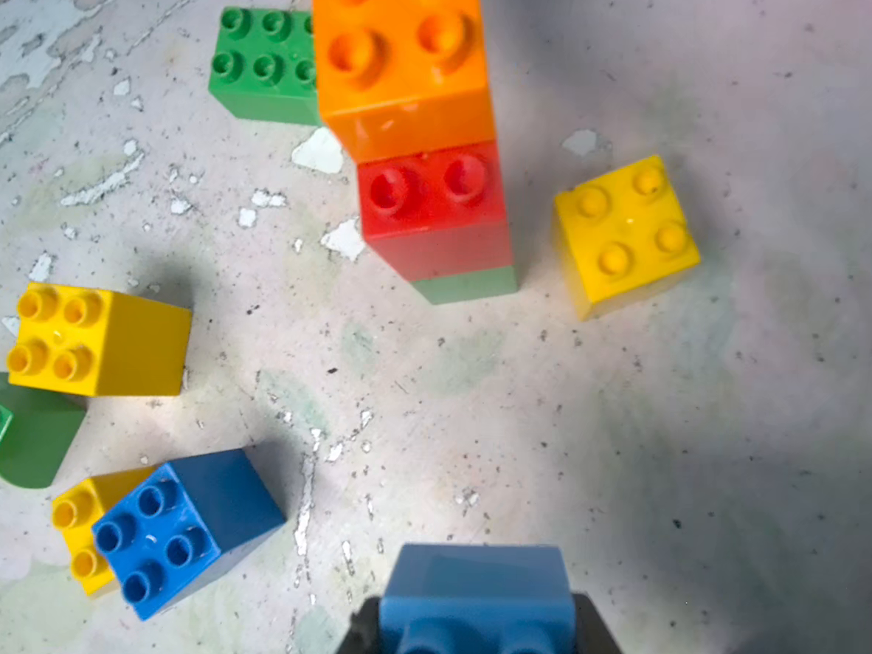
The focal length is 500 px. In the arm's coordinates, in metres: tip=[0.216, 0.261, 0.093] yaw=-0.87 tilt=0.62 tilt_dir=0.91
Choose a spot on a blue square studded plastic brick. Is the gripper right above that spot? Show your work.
Blue square studded plastic brick: pixel (477, 648)
Spot straight below the gripper: (467, 617)
Gap right in the image ≈ 0.004 m
Gap up in the image ≈ 0.002 m
Image right, in the arm's axes = (cos(yaw), sin(yaw)) = (cos(-0.87), sin(-0.87)) = (0.645, -0.764)
Image up, in the arm's axes = (-sin(yaw), cos(yaw)) = (0.764, 0.645)
Move = gap right * image right + gap up * image up = 0.004 * (0.645, -0.764) + 0.002 * (0.764, 0.645) = (0.004, -0.002) m
Target = tip + move = (0.216, 0.261) + (0.004, -0.002) = (0.220, 0.259) m
Length of the move = sqrt(0.004^2 + (-0.002)^2) = 0.004 m
Lined up (within 0.02 m)? 0.004 < 0.02, so yes
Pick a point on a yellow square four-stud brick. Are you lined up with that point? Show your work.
Yellow square four-stud brick: pixel (625, 231)
Spot straight below the gripper: (467, 617)
Gap right in the image ≈ 0.038 m
Gap up in the image ≈ 0.083 m
Image right, in the arm's axes = (cos(yaw), sin(yaw)) = (cos(-0.87), sin(-0.87)) = (0.645, -0.764)
Image up, in the arm's axes = (-sin(yaw), cos(yaw)) = (0.764, 0.645)
Move = gap right * image right + gap up * image up = 0.038 * (0.645, -0.764) + 0.083 * (0.764, 0.645) = (0.088, 0.025) m
Target = tip + move = (0.216, 0.261) + (0.088, 0.025) = (0.304, 0.286) m
Length of the move = sqrt(0.088^2 + 0.025^2) = 0.091 m
Lined up (within 0.02 m)? 0.091 >= 0.02, so no
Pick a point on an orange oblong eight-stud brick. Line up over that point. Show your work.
Orange oblong eight-stud brick: pixel (400, 4)
Spot straight below the gripper: (467, 617)
Gap right in the image ≈ -0.010 m
Gap up in the image ≈ 0.104 m
Image right, in the arm's axes = (cos(yaw), sin(yaw)) = (cos(-0.87), sin(-0.87)) = (0.645, -0.764)
Image up, in the arm's axes = (-sin(yaw), cos(yaw)) = (0.764, 0.645)
Move = gap right * image right + gap up * image up = -0.010 * (0.645, -0.764) + 0.104 * (0.764, 0.645) = (0.073, 0.075) m
Target = tip + move = (0.216, 0.261) + (0.073, 0.075) = (0.289, 0.336) m
Length of the move = sqrt(0.073^2 + 0.075^2) = 0.105 m
Lined up already (within 0.02 m)? 0.105 >= 0.02, so no
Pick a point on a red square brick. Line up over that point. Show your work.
Red square brick: pixel (434, 212)
Spot straight below the gripper: (467, 617)
Gap right in the image ≈ -0.007 m
Gap up in the image ≈ 0.075 m
Image right, in the arm's axes = (cos(yaw), sin(yaw)) = (cos(-0.87), sin(-0.87)) = (0.645, -0.764)
Image up, in the arm's axes = (-sin(yaw), cos(yaw)) = (0.764, 0.645)
Move = gap right * image right + gap up * image up = -0.007 * (0.645, -0.764) + 0.075 * (0.764, 0.645) = (0.053, 0.054) m
Target = tip + move = (0.216, 0.261) + (0.053, 0.054) = (0.269, 0.315) m
Length of the move = sqrt(0.053^2 + 0.054^2) = 0.076 m
Lined up already (within 0.02 m)? 0.076 >= 0.02, so no
